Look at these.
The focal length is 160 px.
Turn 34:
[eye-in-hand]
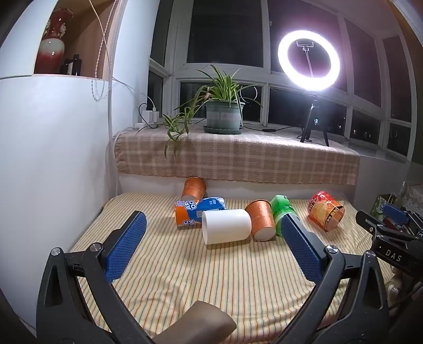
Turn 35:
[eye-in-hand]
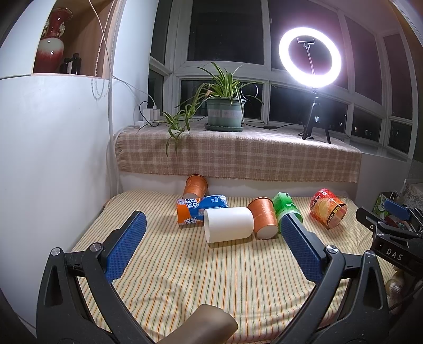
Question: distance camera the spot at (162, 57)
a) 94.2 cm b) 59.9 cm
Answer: a) 94.2 cm

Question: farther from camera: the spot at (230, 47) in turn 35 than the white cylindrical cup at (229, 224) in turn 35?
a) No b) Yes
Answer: b) Yes

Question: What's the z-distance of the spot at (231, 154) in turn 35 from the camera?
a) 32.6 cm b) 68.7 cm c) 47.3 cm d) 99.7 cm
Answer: c) 47.3 cm

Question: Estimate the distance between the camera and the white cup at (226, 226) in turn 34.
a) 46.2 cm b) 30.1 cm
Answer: b) 30.1 cm

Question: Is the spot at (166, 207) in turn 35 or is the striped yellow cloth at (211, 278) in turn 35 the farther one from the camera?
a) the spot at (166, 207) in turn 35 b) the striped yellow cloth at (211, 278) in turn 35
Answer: a) the spot at (166, 207) in turn 35

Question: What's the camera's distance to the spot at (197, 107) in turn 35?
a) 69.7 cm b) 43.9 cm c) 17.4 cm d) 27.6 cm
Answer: b) 43.9 cm

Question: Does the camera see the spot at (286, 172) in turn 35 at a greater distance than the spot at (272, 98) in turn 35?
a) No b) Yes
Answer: a) No

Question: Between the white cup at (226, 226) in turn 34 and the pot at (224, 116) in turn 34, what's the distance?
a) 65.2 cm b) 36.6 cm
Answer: b) 36.6 cm

